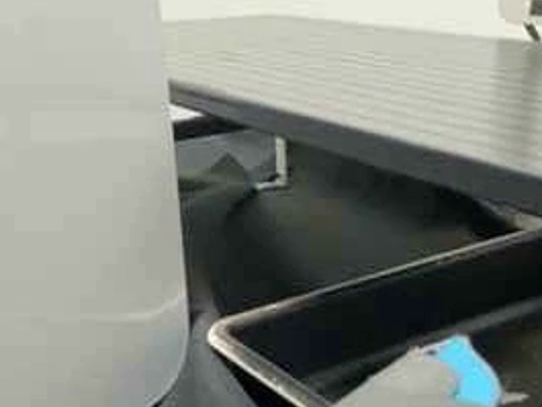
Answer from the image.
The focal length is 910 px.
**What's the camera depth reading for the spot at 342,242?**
58.0 cm

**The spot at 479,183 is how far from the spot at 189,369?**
17.3 cm

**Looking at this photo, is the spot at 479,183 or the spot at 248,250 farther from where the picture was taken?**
The spot at 248,250

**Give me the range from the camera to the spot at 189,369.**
37.6 cm

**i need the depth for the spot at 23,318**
31.9 cm

